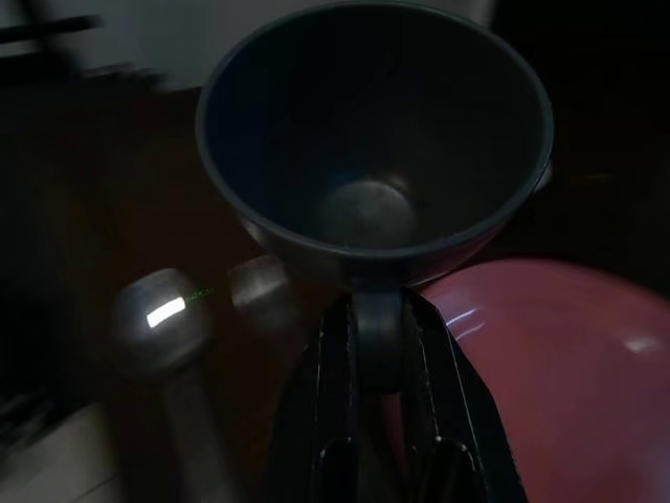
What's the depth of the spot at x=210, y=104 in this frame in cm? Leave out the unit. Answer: 10.4
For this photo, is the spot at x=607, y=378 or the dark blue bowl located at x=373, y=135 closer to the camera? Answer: dark blue bowl located at x=373, y=135
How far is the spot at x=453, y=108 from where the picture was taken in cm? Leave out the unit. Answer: 13.4
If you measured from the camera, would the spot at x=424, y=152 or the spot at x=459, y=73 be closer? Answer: spot at x=459, y=73
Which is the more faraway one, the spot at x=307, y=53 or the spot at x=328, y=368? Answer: spot at x=307, y=53
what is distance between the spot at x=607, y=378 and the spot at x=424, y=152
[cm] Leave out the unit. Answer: 21.2
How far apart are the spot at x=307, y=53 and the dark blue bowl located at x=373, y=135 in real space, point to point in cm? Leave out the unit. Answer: 3.9
